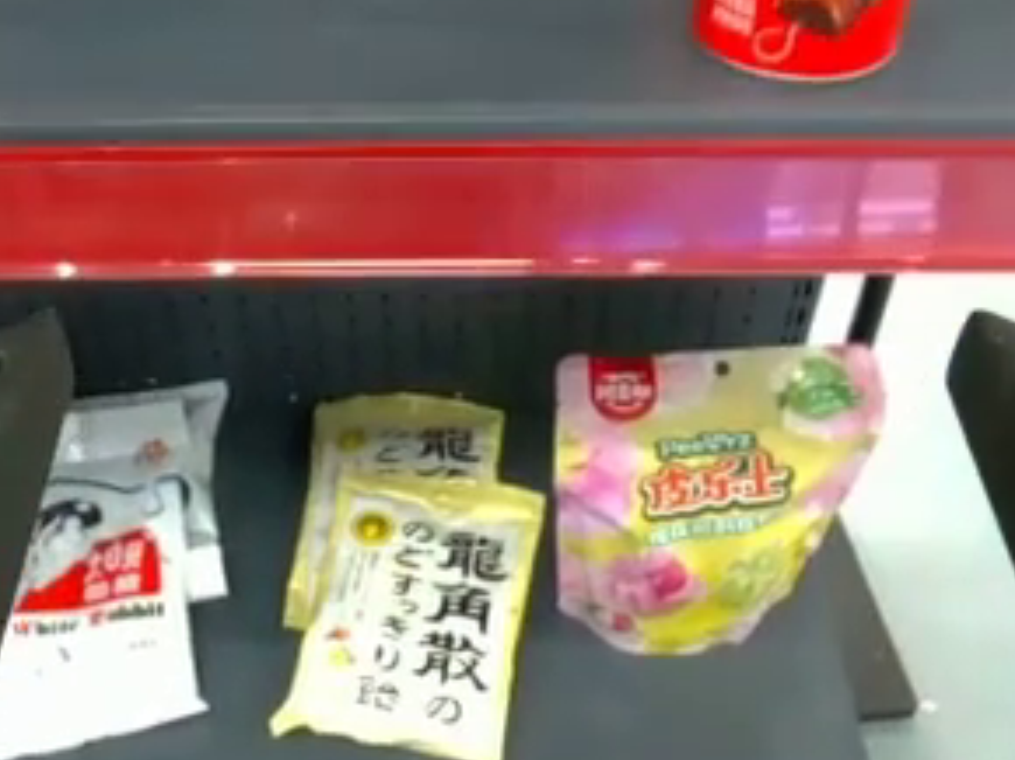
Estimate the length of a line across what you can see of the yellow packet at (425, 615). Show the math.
Actual span ~ 11.9 cm
Endpoints: (325, 598), (518, 632)
Span in the image = sqrt((518 - 325)**2 + (632 - 598)**2) = 196 px
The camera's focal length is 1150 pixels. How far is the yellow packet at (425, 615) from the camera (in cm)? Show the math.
Distance = focal length * actual span / span in the image = 1150 * 11.9 / 196 = 69.8 cm
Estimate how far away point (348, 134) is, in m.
0.344
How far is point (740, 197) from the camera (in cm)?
34.8
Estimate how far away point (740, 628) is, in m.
0.703
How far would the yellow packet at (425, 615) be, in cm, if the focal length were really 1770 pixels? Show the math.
Distance = focal length * actual span / span in the image = 1770 * 11.9 / 196 = 107.5 cm
